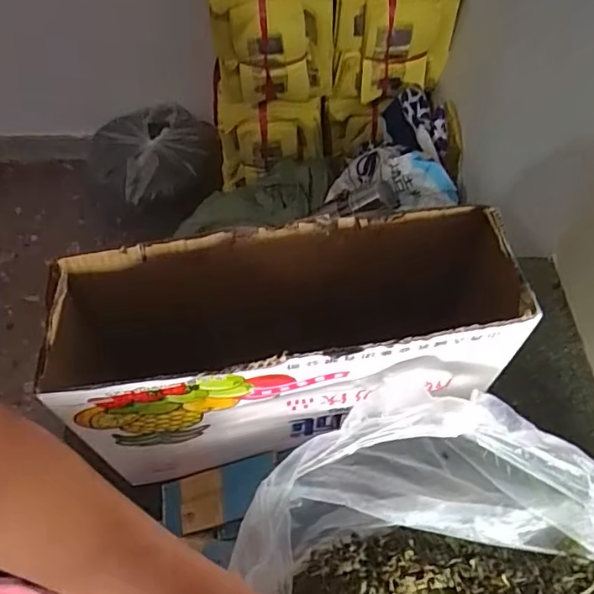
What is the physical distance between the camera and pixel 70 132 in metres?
1.85

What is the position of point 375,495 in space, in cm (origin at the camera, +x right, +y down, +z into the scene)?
(5.9, 14.8, 40.8)

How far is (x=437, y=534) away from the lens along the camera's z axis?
1.310 feet

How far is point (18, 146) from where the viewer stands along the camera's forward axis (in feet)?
6.15

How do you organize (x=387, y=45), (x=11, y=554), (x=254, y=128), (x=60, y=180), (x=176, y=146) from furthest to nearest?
(x=60, y=180) → (x=176, y=146) → (x=254, y=128) → (x=387, y=45) → (x=11, y=554)

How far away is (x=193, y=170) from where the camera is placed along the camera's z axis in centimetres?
160.5

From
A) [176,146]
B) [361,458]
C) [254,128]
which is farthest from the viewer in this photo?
[176,146]

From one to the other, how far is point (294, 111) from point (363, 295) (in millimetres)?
789

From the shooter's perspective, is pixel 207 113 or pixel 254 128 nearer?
pixel 254 128

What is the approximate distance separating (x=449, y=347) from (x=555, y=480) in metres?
0.11

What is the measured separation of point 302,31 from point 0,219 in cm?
124.4

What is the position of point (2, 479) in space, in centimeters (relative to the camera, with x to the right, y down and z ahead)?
(-16.8, 10.4, 30.8)

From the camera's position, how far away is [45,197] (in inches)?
70.26

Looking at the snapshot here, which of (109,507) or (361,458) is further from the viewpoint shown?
(361,458)

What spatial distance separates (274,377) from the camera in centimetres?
38.6

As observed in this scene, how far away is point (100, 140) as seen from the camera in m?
1.72

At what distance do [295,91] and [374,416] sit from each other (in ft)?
2.96

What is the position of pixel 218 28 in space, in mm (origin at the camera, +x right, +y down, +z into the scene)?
(-144, -494, 1017)

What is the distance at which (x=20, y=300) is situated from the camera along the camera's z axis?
5.253ft

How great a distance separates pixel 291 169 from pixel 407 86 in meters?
0.31

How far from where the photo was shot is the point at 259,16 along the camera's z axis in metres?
1.00

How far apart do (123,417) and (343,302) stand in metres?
0.22

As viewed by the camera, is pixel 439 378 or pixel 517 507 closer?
pixel 517 507
